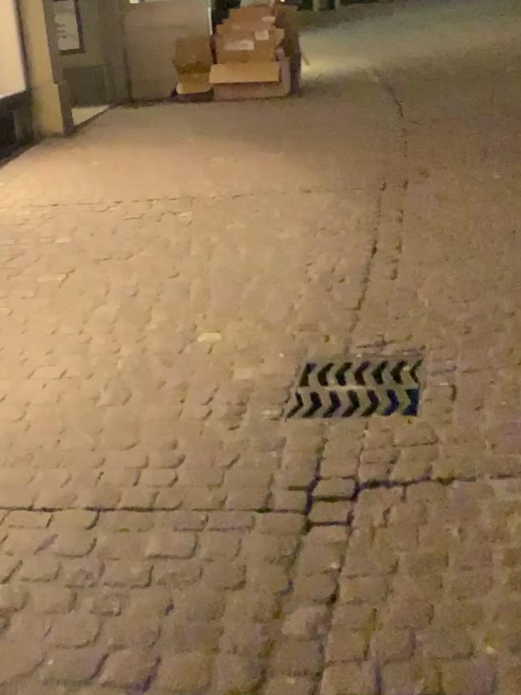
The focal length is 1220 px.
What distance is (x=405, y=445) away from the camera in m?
3.09

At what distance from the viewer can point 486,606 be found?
7.75 feet

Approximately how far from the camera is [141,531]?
2.79m

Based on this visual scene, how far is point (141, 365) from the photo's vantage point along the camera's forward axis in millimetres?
3803

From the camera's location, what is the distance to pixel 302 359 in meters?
3.74

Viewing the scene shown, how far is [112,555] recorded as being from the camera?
2.70 meters

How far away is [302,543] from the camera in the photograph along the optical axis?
2.69 m

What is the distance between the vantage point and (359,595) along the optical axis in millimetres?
2469
